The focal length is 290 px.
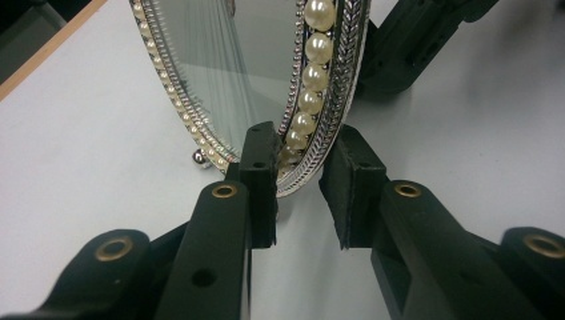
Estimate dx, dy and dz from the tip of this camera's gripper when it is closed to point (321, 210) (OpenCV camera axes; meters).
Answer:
(0.015, 0.029, 0.035)

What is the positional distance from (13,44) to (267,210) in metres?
1.946

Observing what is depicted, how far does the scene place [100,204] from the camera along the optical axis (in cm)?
18.4

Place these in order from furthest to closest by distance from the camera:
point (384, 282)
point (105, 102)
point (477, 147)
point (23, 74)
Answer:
point (23, 74) → point (105, 102) → point (477, 147) → point (384, 282)

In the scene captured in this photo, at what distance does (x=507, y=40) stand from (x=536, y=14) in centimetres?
2.7

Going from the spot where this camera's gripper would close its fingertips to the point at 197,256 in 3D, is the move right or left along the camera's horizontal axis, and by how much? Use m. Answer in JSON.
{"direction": "left", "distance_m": 0.021}

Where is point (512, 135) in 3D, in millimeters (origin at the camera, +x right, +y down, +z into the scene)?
(109, -12, 137)

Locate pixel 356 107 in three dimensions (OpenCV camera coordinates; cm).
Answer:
(4.4, -3.1, 17.1)

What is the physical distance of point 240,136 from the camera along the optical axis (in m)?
0.152

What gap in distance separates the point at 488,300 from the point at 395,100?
136mm

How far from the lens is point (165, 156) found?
0.629ft

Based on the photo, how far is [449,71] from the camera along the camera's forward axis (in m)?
0.167

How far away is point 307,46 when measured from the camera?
8.2 cm

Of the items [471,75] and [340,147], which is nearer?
[340,147]

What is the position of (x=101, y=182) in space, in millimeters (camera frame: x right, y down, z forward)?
(-123, 15, 195)

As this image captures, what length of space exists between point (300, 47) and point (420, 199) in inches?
2.14

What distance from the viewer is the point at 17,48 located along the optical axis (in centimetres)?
141.0

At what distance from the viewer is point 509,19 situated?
176 mm

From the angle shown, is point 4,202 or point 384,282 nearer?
point 384,282

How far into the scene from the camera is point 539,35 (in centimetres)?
16.3

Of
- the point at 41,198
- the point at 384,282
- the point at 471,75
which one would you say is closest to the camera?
the point at 384,282

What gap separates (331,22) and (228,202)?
0.177 feet

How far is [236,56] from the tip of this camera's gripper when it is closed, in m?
0.051

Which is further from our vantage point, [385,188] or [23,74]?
[23,74]

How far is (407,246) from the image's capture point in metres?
0.060

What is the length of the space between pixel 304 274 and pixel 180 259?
3.35 inches

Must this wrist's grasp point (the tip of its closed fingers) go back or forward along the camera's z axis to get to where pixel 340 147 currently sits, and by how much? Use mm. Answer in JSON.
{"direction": "back", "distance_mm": 20}
